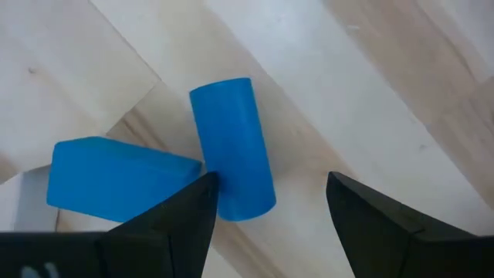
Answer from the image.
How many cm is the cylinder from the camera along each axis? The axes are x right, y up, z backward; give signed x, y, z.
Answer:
(-0.8, -0.2, -10.9)
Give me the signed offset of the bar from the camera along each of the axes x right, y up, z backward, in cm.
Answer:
(-6.0, -1.7, -11.1)
